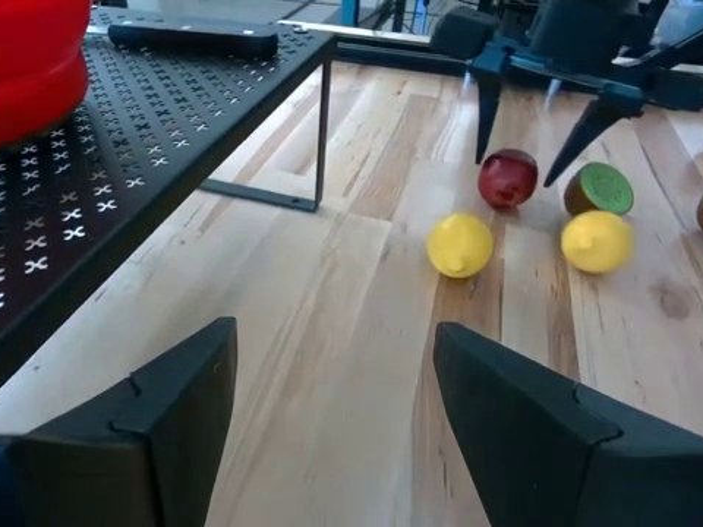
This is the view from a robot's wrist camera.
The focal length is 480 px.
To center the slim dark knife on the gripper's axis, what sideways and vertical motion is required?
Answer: 1.5 in left, 3.3 in up.
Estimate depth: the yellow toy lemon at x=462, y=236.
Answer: 12.5 in.
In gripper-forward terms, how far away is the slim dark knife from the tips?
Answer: 7.8 in.
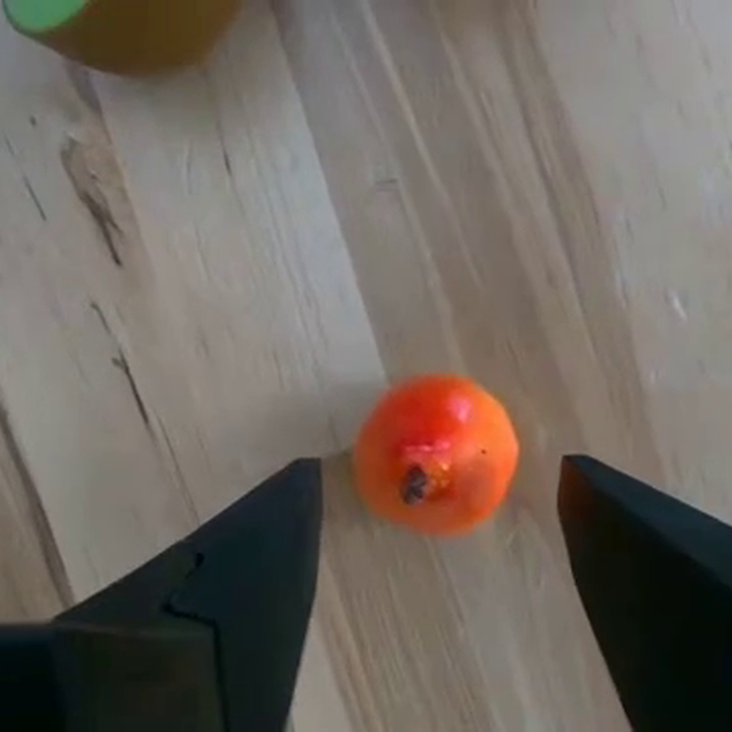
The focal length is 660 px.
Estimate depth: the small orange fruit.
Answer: 4.6 in.
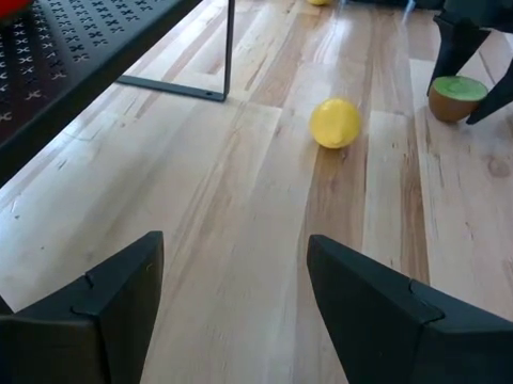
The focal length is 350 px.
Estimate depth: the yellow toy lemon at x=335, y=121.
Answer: 11.8 in.
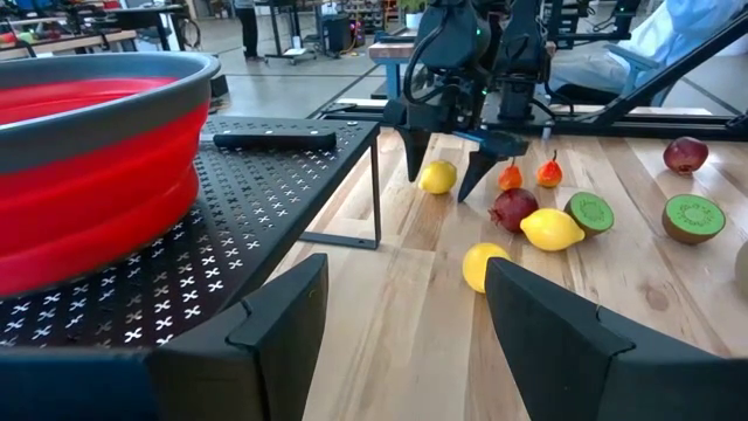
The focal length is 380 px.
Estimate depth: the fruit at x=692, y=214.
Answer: 14.9 in.
